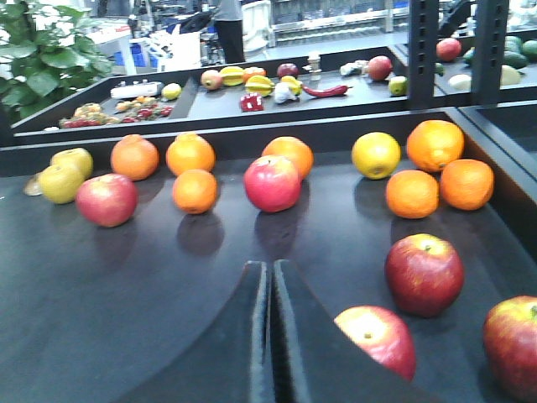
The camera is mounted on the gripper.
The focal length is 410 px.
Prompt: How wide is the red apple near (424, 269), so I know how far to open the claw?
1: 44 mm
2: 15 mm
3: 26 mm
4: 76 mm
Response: 4

